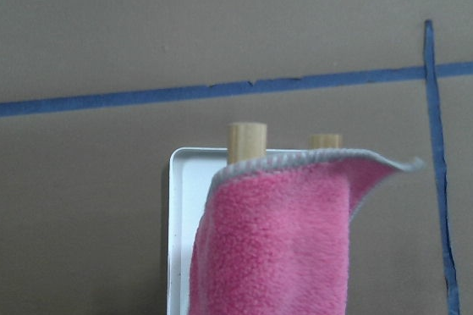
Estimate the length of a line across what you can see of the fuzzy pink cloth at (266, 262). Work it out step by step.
True size ≈ 6.7 cm
Edges: (195, 239), (346, 288)
Size in the image = √((346 - 195)² + (288 - 239)²) = 159 px
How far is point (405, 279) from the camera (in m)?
0.292
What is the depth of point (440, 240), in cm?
29.4
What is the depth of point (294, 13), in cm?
29.1
